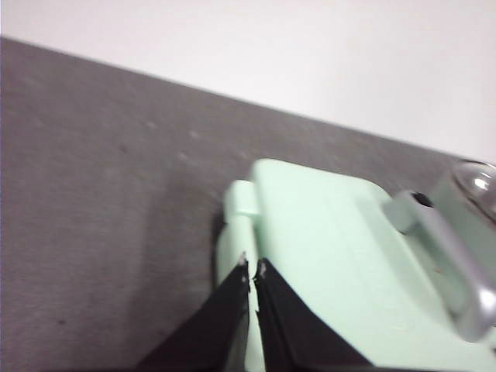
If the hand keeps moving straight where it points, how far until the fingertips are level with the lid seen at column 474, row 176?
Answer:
27.5 cm
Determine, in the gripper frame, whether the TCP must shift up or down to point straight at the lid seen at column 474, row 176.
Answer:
down
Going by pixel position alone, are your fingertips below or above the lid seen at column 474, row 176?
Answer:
below
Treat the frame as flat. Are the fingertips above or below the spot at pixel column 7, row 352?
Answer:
above
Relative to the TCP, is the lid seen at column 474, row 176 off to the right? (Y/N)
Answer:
Y
